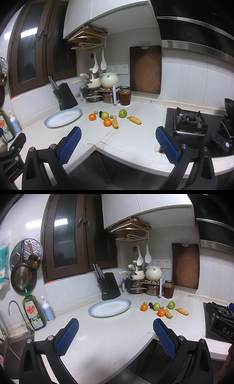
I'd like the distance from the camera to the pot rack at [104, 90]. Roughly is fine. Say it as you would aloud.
seventy-three centimetres
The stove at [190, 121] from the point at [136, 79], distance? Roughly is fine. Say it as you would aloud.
fifty-two centimetres
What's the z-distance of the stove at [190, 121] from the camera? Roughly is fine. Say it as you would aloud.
thirty-six centimetres
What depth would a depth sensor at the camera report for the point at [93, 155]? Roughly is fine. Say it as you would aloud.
thirty-seven centimetres
